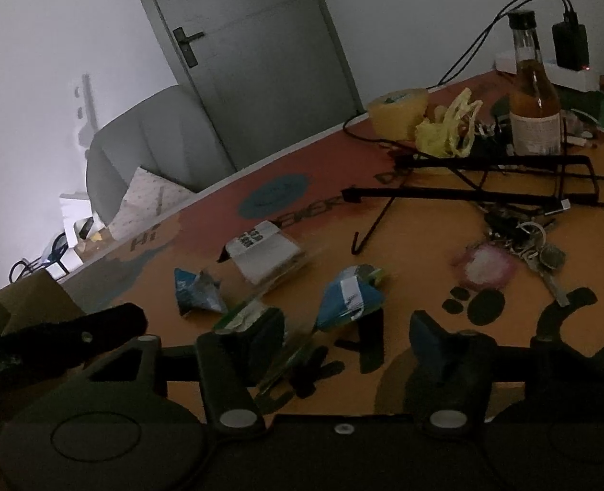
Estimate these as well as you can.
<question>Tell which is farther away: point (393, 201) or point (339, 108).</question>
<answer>point (339, 108)</answer>
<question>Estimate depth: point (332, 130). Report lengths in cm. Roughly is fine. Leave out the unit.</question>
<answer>53</answer>
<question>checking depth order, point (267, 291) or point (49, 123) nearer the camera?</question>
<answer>point (267, 291)</answer>
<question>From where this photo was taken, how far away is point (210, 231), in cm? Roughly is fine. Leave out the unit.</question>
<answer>42</answer>
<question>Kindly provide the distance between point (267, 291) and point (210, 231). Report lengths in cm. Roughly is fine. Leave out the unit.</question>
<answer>17</answer>
